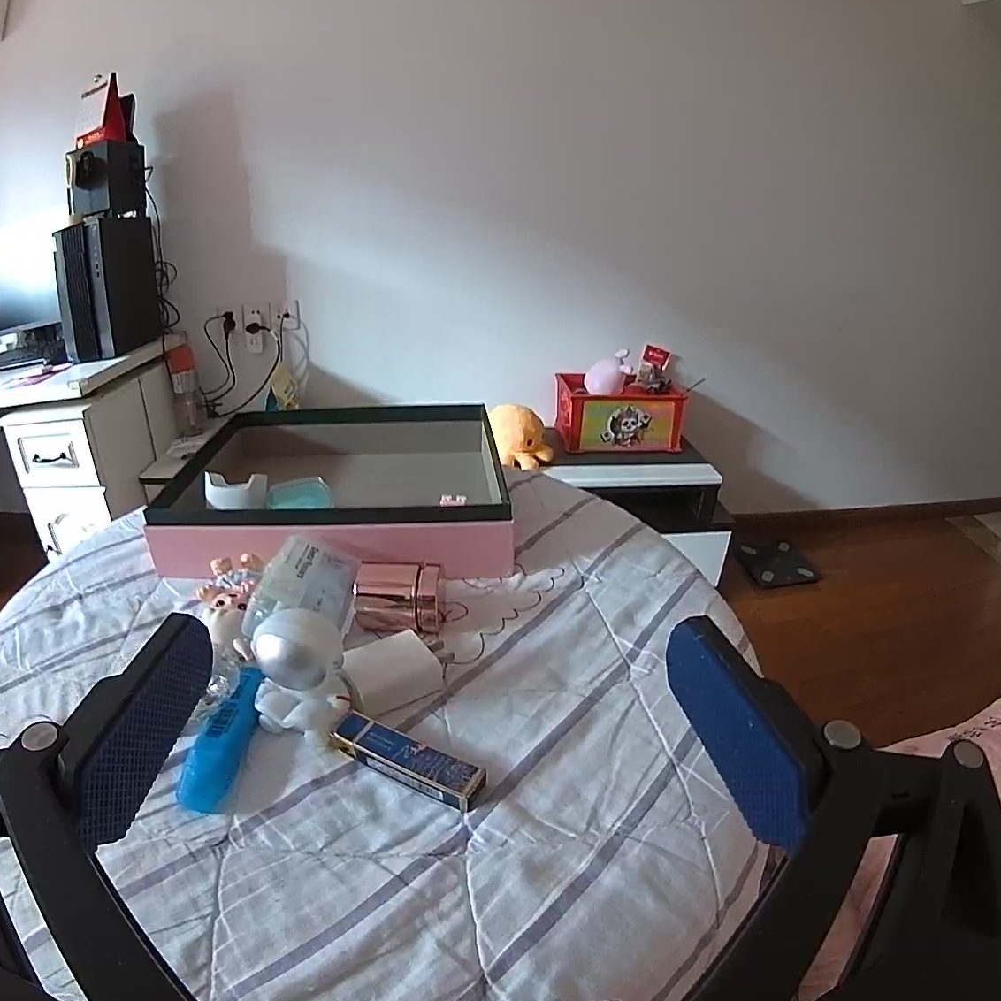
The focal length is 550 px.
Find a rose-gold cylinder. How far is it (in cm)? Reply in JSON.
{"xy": [393, 597], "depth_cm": 32.3}
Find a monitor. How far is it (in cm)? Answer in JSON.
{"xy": [11, 274], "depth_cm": 124.9}
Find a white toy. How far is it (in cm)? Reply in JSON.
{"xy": [295, 645], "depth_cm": 24.7}
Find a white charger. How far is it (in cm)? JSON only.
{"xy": [389, 673], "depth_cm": 28.0}
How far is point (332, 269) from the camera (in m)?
1.42
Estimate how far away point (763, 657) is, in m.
1.14
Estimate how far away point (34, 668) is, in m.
0.28
